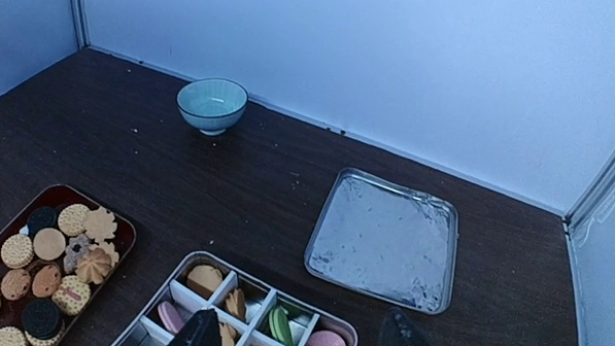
the brown cookie seen at (x=14, y=286) camera depth: 0.283 metres
TCP approach distance the red tray seen at (x=58, y=196): 0.266 metres
the brown cookie seen at (x=14, y=286) offset left or right of the fingertips: left by 0.318 metres
